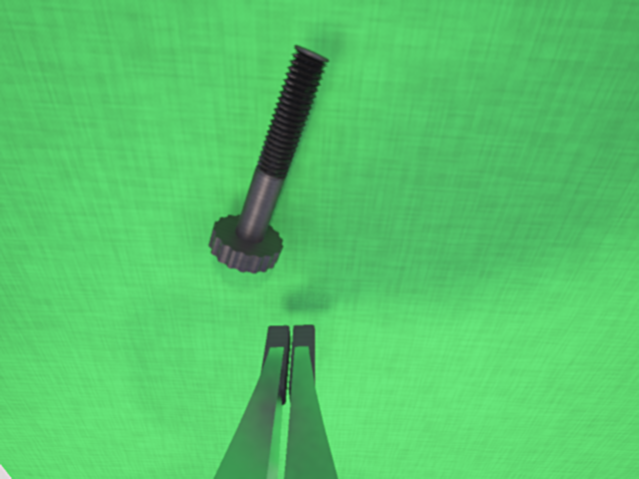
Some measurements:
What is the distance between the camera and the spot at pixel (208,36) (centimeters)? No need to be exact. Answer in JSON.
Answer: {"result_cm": 8}
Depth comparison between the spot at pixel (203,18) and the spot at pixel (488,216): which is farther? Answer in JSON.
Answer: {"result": "spot at pixel (488,216)"}
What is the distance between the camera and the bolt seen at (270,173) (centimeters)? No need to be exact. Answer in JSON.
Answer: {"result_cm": 8}
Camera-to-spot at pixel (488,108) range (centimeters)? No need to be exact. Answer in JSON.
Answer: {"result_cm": 9}
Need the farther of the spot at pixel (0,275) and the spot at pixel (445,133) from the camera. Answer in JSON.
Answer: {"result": "spot at pixel (0,275)"}
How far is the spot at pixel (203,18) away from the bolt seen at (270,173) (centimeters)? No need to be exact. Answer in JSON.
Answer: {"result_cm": 4}
